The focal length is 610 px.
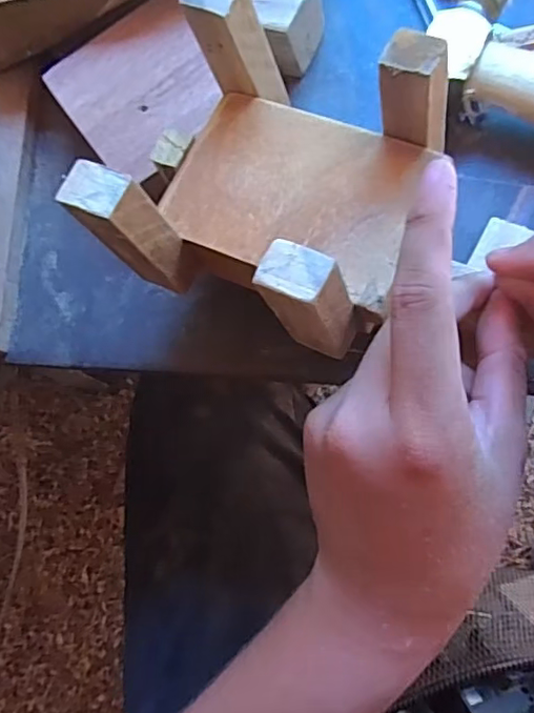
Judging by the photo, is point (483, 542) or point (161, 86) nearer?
point (483, 542)

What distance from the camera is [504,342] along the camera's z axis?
0.726 feet

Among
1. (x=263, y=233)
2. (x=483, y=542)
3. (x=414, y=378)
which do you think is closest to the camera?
(x=414, y=378)

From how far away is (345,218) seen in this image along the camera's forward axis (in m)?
0.237

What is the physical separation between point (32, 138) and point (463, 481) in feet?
0.983

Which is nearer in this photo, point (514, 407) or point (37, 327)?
point (514, 407)

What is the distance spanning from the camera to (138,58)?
1.041 feet

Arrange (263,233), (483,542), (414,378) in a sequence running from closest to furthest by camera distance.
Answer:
(414,378)
(483,542)
(263,233)

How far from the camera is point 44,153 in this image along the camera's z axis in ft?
1.163

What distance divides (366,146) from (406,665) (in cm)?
19.9

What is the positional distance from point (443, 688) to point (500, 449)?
0.237 metres

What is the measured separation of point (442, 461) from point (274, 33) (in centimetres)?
23.3

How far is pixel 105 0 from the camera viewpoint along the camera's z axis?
314 millimetres

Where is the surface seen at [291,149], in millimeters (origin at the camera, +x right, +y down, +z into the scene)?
(11, -86, 253)

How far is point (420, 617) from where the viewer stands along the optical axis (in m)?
0.212

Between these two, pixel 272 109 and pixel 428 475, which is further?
pixel 272 109

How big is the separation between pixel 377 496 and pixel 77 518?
903 millimetres

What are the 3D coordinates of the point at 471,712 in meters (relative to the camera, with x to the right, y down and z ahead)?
(0.123, 0.213, 0.360)

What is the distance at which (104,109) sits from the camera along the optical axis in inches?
12.28

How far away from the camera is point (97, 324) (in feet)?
1.056

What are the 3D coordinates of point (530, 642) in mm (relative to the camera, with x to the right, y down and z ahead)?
(171, 184, 384)

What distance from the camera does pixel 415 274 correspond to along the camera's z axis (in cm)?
18.2

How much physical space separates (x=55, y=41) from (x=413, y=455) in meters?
0.296
